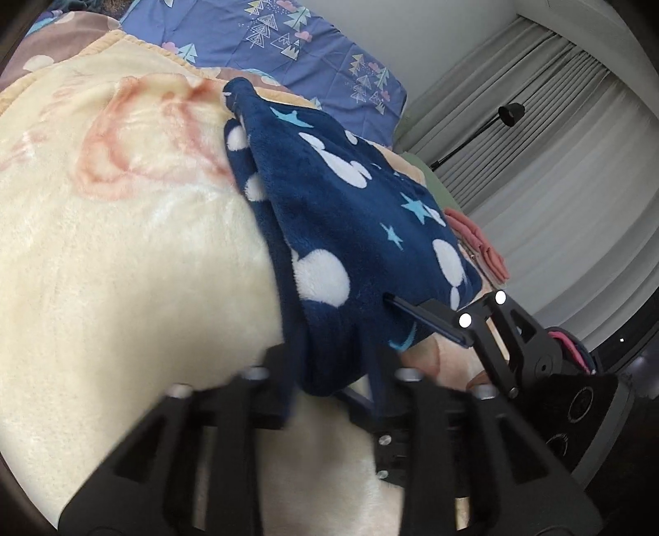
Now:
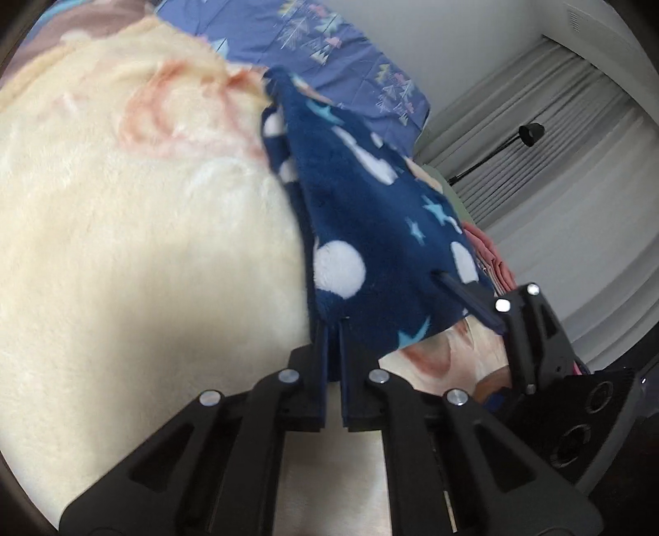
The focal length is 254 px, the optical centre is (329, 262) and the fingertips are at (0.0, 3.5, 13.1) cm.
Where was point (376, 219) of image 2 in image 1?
[353, 227]
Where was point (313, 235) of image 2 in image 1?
[289, 249]
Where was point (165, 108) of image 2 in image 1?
[121, 139]
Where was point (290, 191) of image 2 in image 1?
[257, 211]
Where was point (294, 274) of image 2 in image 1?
[265, 304]
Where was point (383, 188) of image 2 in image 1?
[357, 193]
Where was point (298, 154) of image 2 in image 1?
[264, 166]
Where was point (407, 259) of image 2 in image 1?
[388, 266]
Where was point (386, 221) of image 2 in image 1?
[363, 228]
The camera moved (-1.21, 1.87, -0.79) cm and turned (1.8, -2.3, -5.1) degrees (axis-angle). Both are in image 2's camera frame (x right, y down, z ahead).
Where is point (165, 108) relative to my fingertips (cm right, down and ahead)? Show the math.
In image 1: (121, 139)
Lens distortion: large, but it has little effect on this depth
With the camera's turn undone = (121, 139) rotated by (-1.8, 2.3, 5.1) degrees = (151, 136)
Shift in y = 136 - 108 = 28 px
Pixels from centre = 136 - 262 = -126 px
Depth = (focal length * move down - pixels from centre * move ahead) / shift = (254 * 1.87 - (-126) * (-0.79)) / 28 = (474.98 - 99.54) / 28 = 375.44 / 28 = 13.4 cm
Right of the camera ~ -12.4 cm
Down from the camera ~ -11.6 cm
From the fingertips = (right, down, depth) - fingertips = (-12.4, -11.6, 13.4) - (0.0, 3.5, 13.1) = (-12.4, -15.1, 0.3) cm
Would the fingertips close on that exact spot? no
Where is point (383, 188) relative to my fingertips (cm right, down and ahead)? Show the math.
In image 1: (357, 193)
Lens distortion: too large to triangulate
Estimated depth ~ 21.3 cm
Right of the camera ~ 4.8 cm
Down from the camera ~ -6.5 cm
From the fingertips = (right, down, depth) - fingertips = (4.8, -6.5, 21.3) - (0.0, 3.5, 13.1) = (4.8, -10.0, 8.2) cm
Would the fingertips close on that exact spot? no
